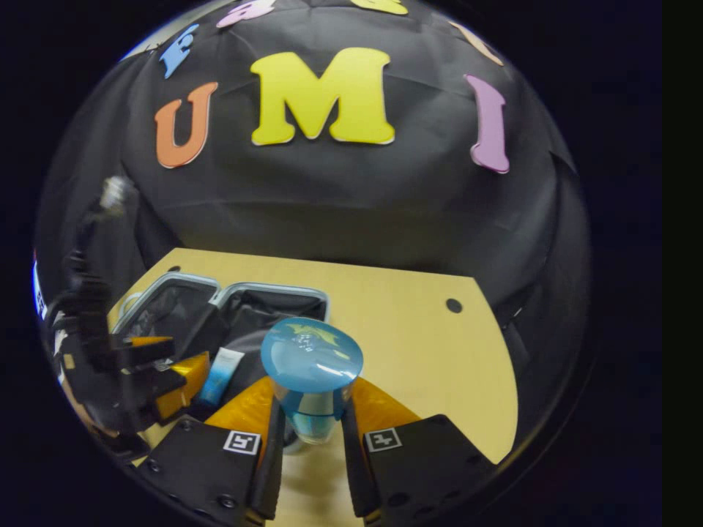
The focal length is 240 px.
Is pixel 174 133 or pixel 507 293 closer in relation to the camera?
pixel 174 133

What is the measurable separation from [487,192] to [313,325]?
2.290 feet

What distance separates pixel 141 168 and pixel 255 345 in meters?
0.67

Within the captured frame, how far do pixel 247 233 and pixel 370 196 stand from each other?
0.36m

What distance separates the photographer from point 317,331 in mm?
90

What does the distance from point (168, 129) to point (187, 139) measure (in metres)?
0.08

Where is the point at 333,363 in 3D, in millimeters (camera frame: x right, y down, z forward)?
(-5, 40, 78)

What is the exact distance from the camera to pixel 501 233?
65.6cm

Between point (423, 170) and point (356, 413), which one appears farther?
point (423, 170)

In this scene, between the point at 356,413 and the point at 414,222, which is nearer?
the point at 356,413

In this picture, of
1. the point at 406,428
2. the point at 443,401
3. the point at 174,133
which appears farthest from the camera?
the point at 174,133

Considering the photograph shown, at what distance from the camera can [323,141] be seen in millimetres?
526

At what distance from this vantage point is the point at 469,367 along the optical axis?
0.40 metres

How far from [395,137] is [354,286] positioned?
0.45 meters

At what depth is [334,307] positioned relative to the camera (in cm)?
52.6

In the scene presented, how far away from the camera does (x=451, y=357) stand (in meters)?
0.42

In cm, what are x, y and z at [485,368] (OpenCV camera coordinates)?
(28.8, 22.7, 39.1)

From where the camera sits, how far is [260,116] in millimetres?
474

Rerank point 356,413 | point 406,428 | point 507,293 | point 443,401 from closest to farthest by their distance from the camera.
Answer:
point 406,428 → point 356,413 → point 443,401 → point 507,293

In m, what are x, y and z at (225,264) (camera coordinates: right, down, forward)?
(-0.345, -0.003, 0.599)

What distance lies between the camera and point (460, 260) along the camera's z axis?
720 millimetres

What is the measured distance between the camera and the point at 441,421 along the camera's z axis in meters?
0.07

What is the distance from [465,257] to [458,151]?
364 mm
